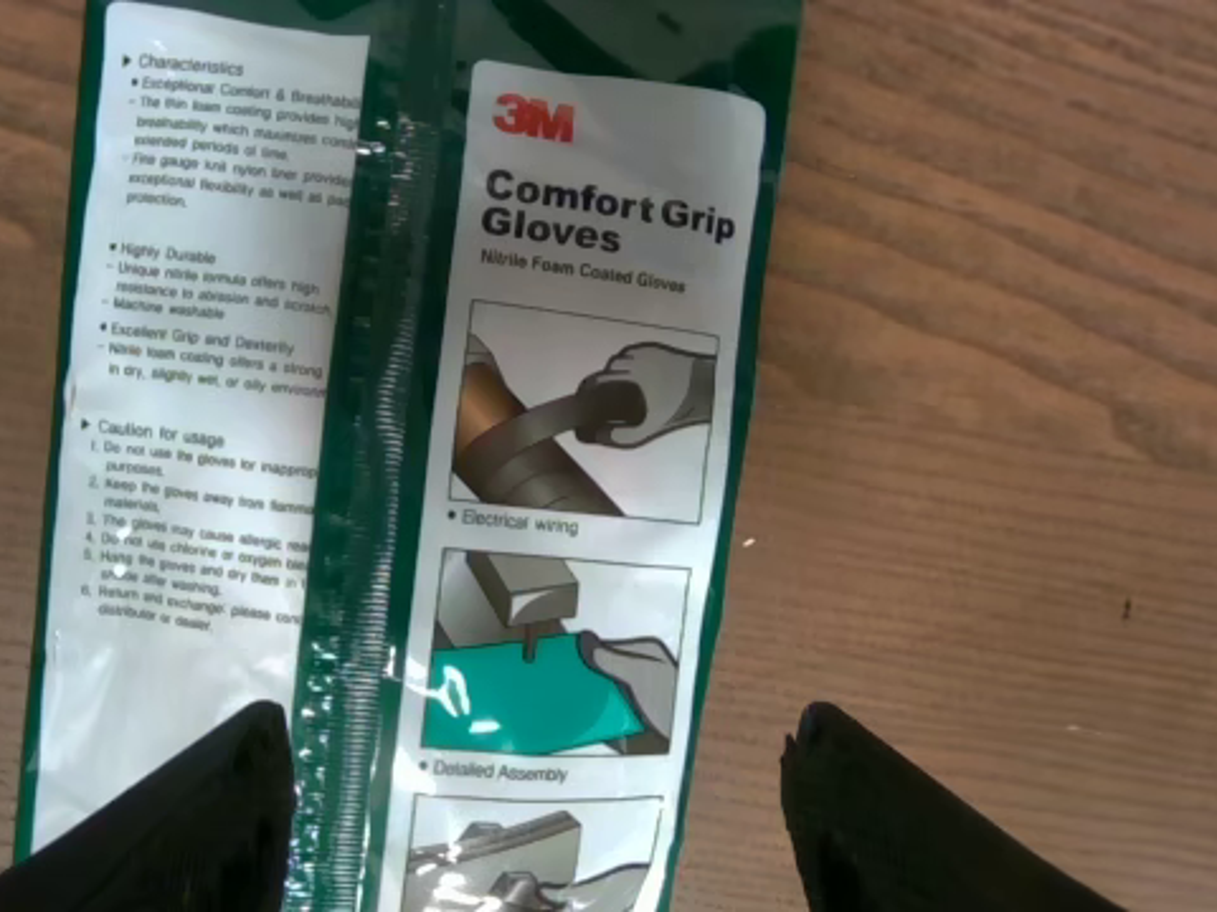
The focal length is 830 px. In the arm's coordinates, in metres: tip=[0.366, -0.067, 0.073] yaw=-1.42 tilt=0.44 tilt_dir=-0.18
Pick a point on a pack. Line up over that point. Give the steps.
Pack: at (434, 193)
Going straight down, the gripper lands at: (483, 618)
Gap right in the image ≈ -0.009 m
Gap up in the image ≈ 0.081 m
Image right, in the arm's axes = (cos(yaw), sin(yaw)) = (cos(-1.42), sin(-1.42)) = (0.150, -0.989)
Image up, in the arm's axes = (-sin(yaw), cos(yaw)) = (0.989, 0.150)
Move = gap right * image right + gap up * image up = -0.009 * (0.150, -0.989) + 0.081 * (0.989, 0.150) = (0.079, 0.021) m
New position = tip + move = (0.366, -0.067) + (0.079, 0.021) = (0.445, -0.046) m
Length of the move = sqrt(0.079^2 + 0.021^2) = 0.082 m
Lined up before the move (within 0.02 m)? 0.082 >= 0.02, so no
